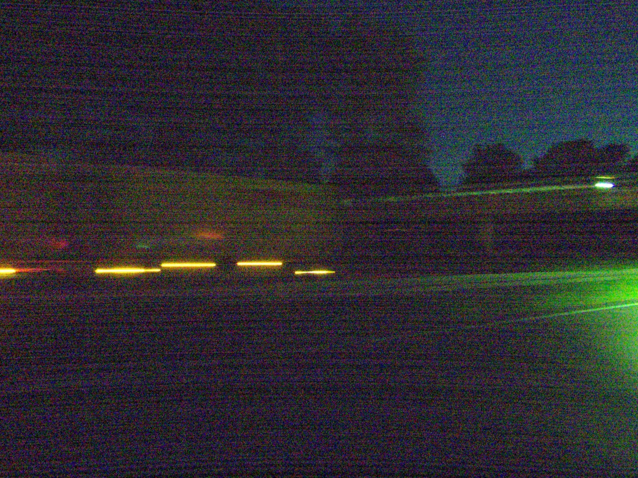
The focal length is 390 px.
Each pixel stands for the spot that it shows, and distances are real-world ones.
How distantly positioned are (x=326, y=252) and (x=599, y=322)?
985 cm

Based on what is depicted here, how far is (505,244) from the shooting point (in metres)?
69.4

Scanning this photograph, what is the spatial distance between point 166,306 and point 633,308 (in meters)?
10.2

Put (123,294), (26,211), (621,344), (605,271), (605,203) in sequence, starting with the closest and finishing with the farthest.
1. (123,294)
2. (621,344)
3. (26,211)
4. (605,271)
5. (605,203)

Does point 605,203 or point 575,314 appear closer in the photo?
point 575,314

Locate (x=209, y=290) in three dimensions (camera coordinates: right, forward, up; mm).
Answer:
(-1588, 5668, -713)

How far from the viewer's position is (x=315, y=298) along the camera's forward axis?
22.0ft

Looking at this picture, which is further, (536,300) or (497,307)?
(536,300)

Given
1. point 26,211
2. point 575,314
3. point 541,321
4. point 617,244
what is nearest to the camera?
point 541,321

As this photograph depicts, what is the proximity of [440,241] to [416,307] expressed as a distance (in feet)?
222

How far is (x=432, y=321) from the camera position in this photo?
716 cm

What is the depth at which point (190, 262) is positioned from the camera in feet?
43.1

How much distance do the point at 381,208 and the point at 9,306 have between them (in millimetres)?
33309

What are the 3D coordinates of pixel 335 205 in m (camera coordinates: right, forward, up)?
(0.66, 16.05, 1.32)

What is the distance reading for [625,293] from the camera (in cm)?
1103

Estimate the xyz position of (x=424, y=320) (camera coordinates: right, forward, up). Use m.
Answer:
(1.90, 7.13, -1.42)

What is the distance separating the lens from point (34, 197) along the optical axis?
35.7 feet

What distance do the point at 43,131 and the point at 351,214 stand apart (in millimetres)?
13269

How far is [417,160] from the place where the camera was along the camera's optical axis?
1051 inches

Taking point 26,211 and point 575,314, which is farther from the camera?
point 26,211

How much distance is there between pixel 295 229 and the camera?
15113 millimetres

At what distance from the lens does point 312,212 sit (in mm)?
15492

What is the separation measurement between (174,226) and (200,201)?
1.21 metres
